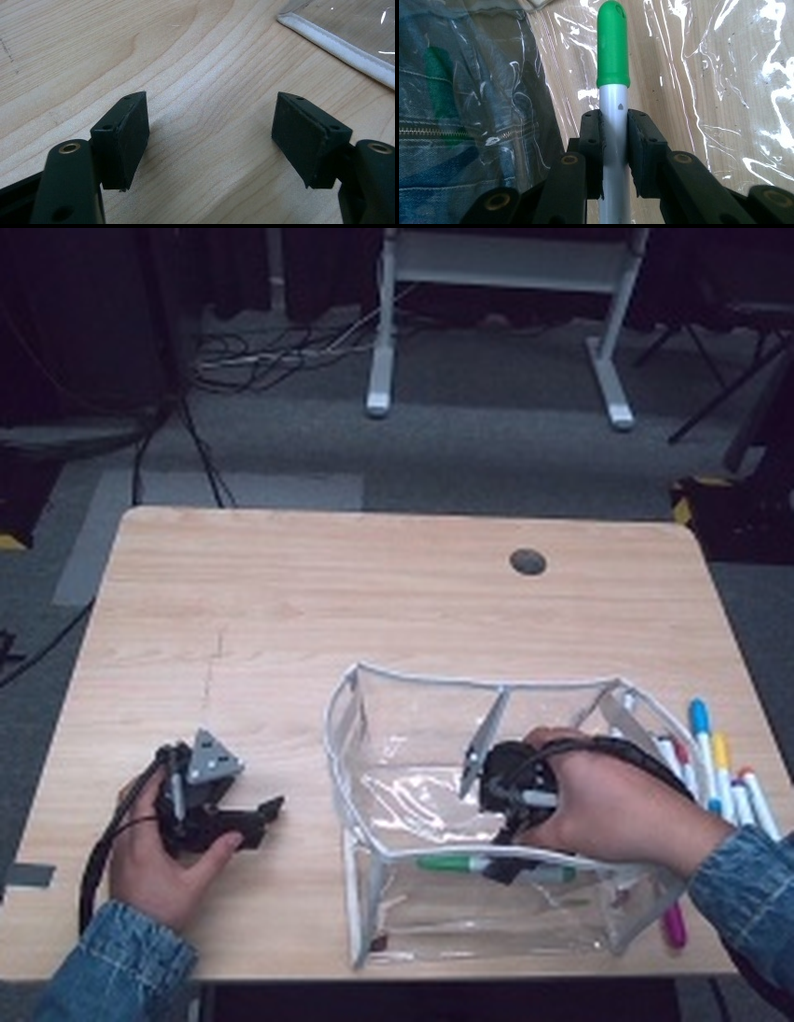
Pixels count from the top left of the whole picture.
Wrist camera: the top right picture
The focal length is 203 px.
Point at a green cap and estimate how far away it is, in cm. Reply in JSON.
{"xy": [612, 51], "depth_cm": 10.8}
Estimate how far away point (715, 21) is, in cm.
15.4
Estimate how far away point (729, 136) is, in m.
0.162
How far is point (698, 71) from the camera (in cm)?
16.1
